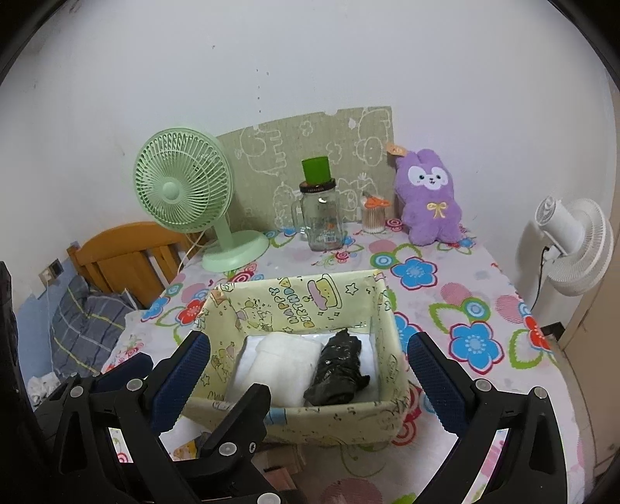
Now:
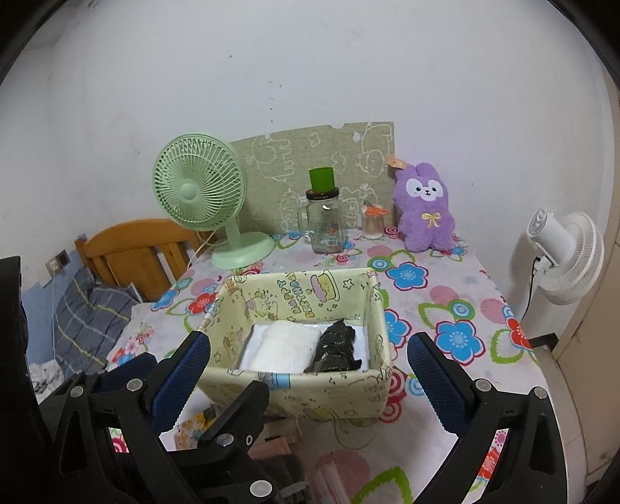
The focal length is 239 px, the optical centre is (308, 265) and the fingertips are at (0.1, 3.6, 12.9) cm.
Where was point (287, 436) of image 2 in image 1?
[289, 467]
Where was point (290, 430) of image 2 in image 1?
[291, 459]
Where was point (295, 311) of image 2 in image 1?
[292, 321]
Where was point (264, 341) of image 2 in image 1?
[259, 356]
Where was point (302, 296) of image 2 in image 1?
[299, 304]
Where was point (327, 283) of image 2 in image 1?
[327, 289]
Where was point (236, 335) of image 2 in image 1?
[226, 351]
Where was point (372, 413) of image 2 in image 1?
[384, 439]
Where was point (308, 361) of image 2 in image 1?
[309, 380]
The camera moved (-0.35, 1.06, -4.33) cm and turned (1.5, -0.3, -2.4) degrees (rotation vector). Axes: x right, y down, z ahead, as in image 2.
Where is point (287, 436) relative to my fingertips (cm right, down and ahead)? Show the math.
In image 1: (289, 467)
Lens distortion: too large to triangulate
Depth by eye ≈ 20.0 cm
Right of the camera ≈ -2.1 cm
Down from the camera ≈ 17.6 cm
From the fingertips = (right, down, depth) − fingertips = (-2.1, 17.6, 20.0) − (0.1, 3.6, 12.9) = (-2.2, 14.0, 7.1) cm
Between the fingers? no
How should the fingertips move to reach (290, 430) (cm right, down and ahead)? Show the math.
In image 1: (291, 459)
Lens distortion: too large to triangulate
Depth by eye ≈ 20.5 cm
Right of the camera ≈ -1.9 cm
Down from the camera ≈ 17.1 cm
From the fingertips = (right, down, depth) − fingertips = (-1.9, 17.1, 20.5) − (0.1, 3.6, 12.9) = (-2.0, 13.5, 7.6) cm
Between the fingers? no
